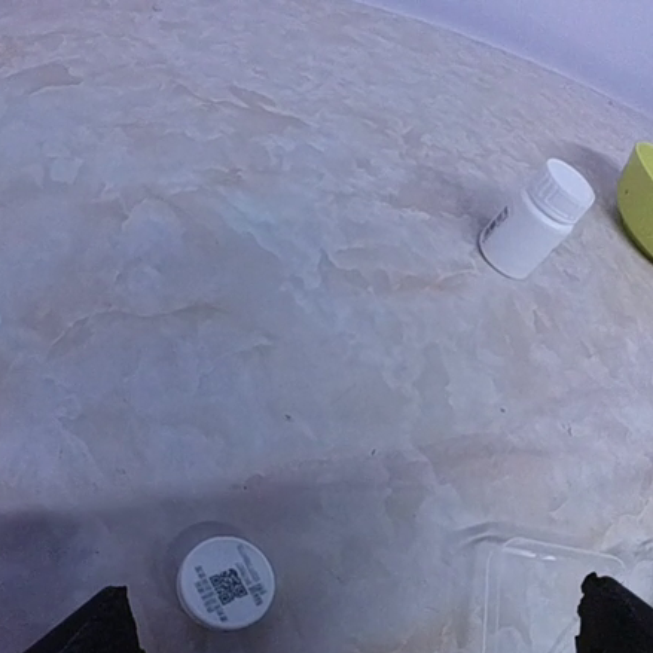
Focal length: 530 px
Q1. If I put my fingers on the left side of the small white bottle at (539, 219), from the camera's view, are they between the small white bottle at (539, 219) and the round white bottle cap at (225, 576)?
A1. yes

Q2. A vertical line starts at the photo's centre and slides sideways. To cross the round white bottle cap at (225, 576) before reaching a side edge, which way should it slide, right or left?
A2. left

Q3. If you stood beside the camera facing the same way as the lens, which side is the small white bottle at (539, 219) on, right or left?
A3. right

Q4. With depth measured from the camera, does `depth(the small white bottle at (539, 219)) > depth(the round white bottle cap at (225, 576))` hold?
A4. yes

